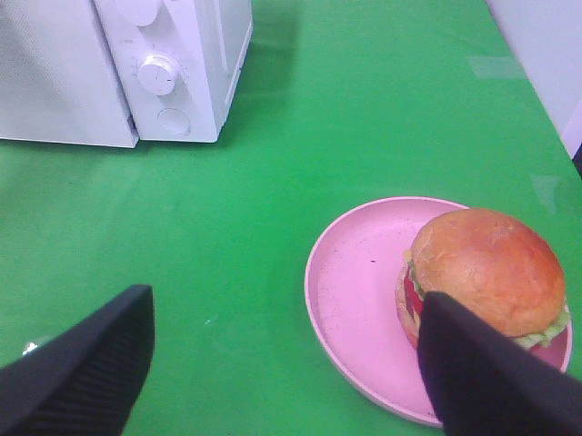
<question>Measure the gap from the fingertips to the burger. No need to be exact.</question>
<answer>About 220mm.</answer>
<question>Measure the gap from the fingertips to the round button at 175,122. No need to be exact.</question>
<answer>About 424mm.</answer>
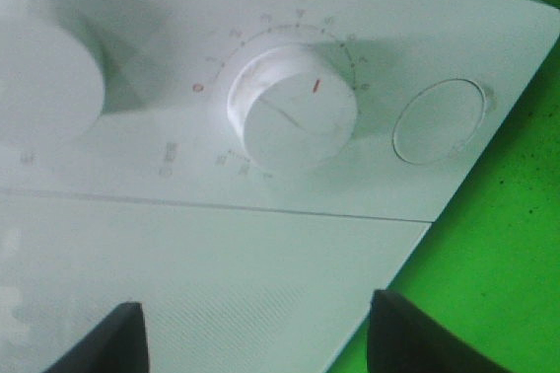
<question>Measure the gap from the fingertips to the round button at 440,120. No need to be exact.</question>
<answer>About 108mm.</answer>
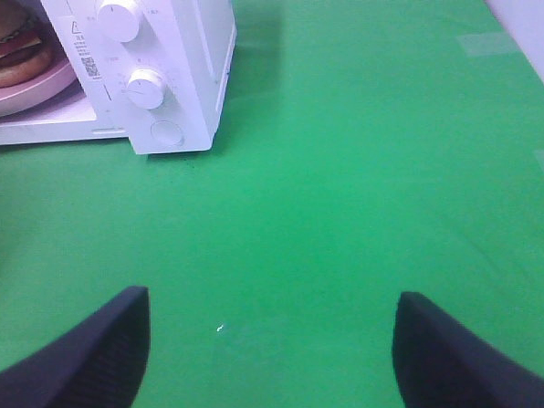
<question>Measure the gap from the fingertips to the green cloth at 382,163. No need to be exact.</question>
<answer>About 413mm.</answer>
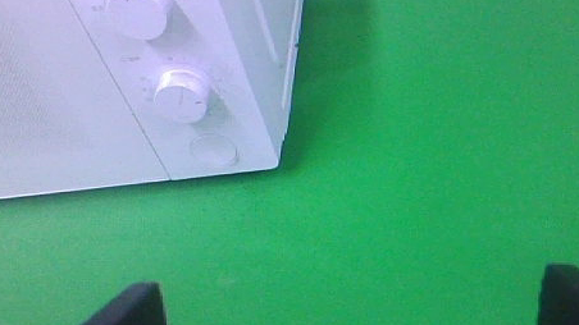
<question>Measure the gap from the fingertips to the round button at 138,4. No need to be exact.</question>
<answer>About 306mm.</answer>
